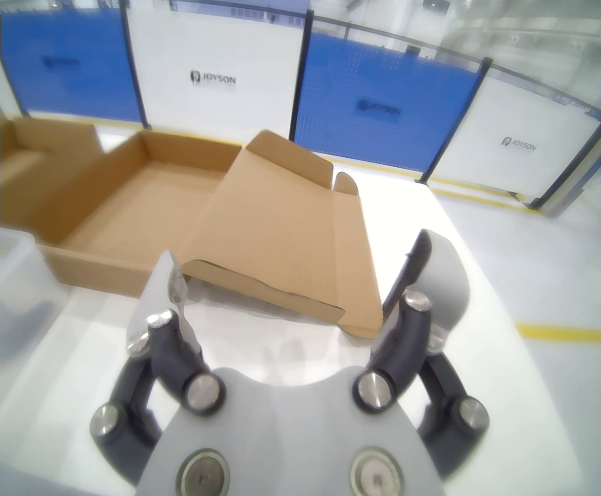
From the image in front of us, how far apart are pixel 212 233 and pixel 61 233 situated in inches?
9.24

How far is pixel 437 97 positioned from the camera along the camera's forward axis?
1.94 metres

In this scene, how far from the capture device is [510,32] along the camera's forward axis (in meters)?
1.58

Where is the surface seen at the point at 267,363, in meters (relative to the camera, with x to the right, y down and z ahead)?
(-0.031, 0.138, 0.247)

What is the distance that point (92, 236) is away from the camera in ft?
1.07

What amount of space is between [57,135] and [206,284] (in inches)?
19.34

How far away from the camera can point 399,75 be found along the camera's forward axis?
1.83 m

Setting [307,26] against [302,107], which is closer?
[307,26]

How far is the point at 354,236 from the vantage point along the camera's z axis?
0.41m

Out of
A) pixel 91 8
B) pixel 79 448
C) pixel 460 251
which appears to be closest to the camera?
pixel 79 448

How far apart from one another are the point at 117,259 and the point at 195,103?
2.29 m

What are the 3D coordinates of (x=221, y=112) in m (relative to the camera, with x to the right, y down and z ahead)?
(-0.701, -1.202, 2.110)

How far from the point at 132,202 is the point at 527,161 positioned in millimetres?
3485

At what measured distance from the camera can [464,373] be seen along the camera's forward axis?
26.8cm

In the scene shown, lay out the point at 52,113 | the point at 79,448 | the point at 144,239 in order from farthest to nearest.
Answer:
the point at 52,113
the point at 144,239
the point at 79,448

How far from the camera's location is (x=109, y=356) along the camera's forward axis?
22.8 centimetres

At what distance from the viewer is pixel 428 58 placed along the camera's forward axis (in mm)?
1741

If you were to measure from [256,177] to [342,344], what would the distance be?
299mm

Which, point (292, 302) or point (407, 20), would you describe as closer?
point (292, 302)

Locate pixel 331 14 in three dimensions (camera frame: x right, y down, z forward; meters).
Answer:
(0.273, -1.688, 1.599)

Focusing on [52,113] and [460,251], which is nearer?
[460,251]

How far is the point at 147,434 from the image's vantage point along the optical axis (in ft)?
0.21

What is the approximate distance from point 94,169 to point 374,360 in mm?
476
